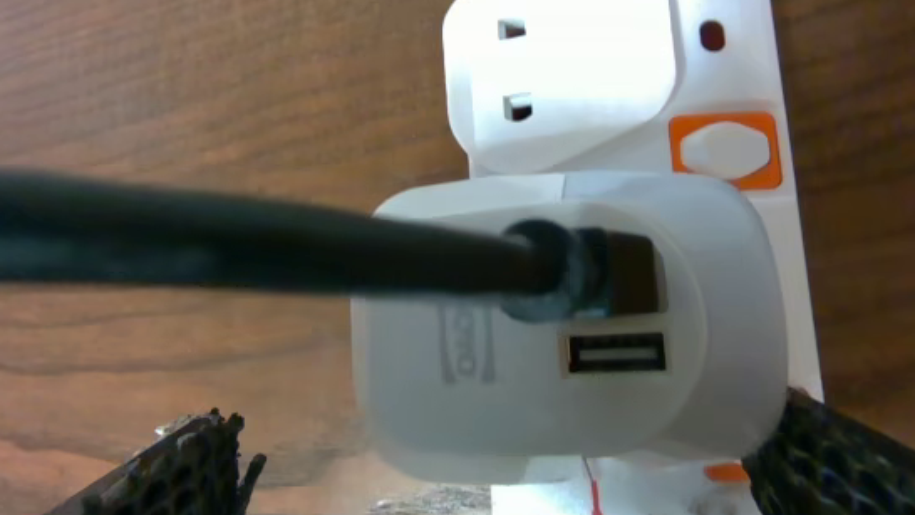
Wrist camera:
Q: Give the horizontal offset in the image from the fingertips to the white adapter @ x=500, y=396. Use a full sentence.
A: The side-to-side move that centers the gripper on the white adapter @ x=500, y=396 is 0.5 centimetres to the right.
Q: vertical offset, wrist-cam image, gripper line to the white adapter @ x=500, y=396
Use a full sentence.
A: The up/down move of the end effector in its own frame that lines it up with the white adapter @ x=500, y=396 is 1.7 centimetres up.
